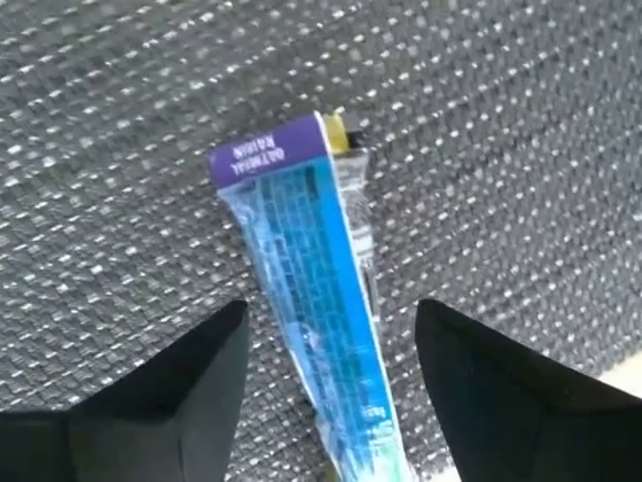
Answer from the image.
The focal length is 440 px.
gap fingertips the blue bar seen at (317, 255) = 16 mm
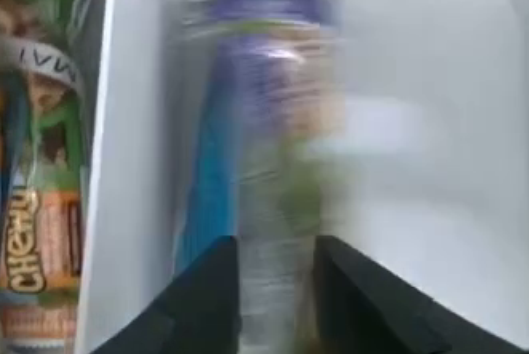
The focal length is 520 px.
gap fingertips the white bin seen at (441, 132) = 97 mm
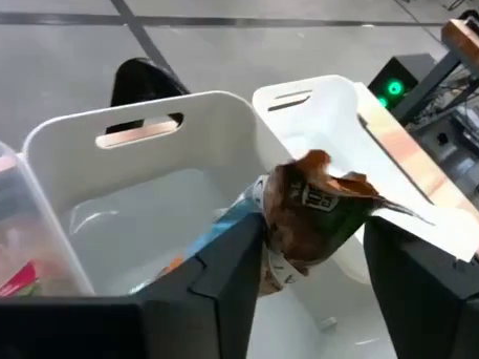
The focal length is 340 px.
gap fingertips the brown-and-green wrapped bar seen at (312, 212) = 20 mm
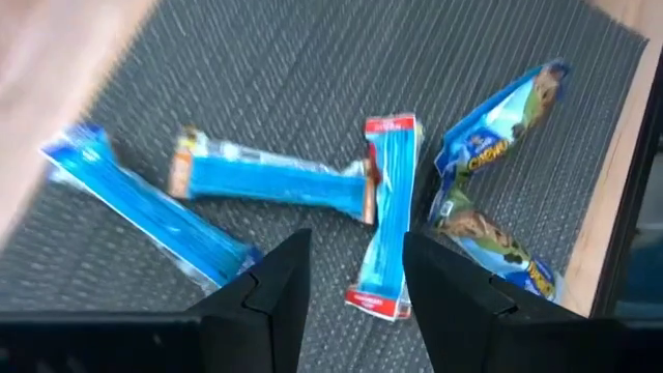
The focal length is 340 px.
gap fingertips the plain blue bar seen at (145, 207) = 146 mm
